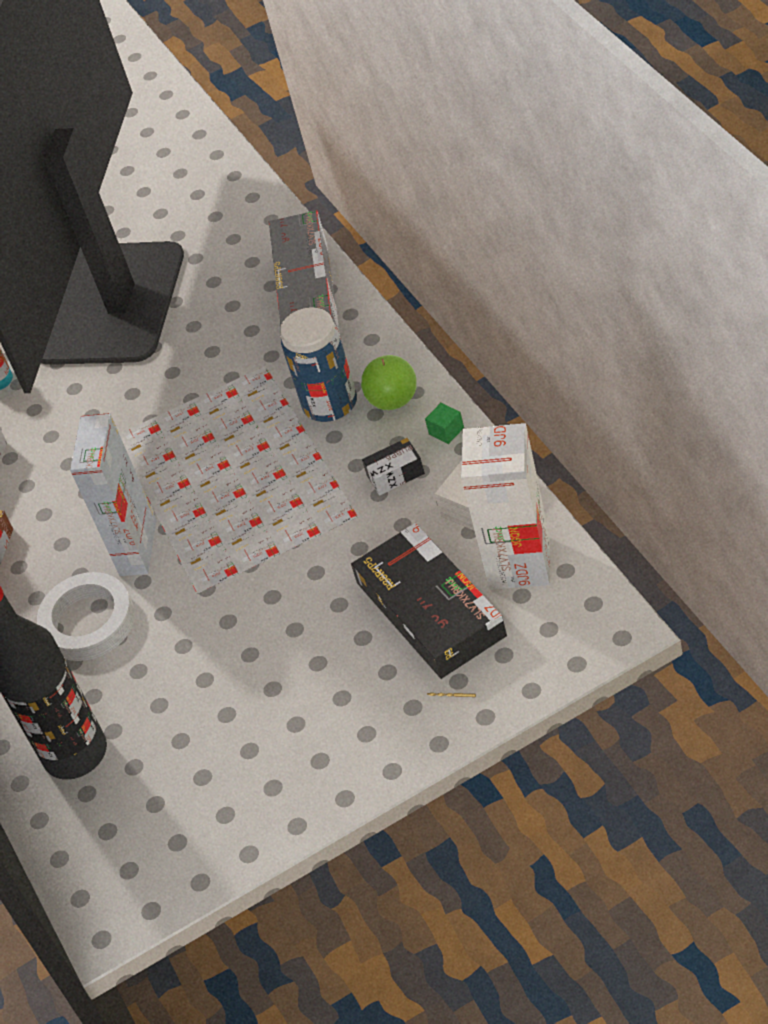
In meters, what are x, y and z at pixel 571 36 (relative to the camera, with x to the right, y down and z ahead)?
(0.223, -0.566, 2.494)

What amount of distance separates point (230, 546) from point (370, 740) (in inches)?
13.48

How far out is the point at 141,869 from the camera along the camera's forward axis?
221.7 centimetres

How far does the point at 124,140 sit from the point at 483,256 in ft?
1.954

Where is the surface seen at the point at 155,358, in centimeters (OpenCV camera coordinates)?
(-29.6, -19.9, 271.5)

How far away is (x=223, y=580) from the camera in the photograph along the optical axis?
2.451 meters

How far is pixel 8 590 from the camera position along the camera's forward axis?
8.223 feet

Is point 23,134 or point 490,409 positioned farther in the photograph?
point 490,409

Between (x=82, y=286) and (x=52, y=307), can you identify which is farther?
(x=82, y=286)

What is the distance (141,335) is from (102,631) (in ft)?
1.614

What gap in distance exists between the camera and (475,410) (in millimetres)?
2547

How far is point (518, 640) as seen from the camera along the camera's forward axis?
7.591 ft

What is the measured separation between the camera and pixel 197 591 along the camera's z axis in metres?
2.448

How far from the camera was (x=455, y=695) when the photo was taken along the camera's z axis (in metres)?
2.279

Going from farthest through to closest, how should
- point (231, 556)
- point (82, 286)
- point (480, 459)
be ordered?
point (82, 286)
point (231, 556)
point (480, 459)

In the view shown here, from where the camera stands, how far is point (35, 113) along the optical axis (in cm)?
254.9

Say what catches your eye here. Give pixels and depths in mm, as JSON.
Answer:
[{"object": "jar", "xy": [318, 364], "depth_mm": 2499}]

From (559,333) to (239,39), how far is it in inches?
60.67
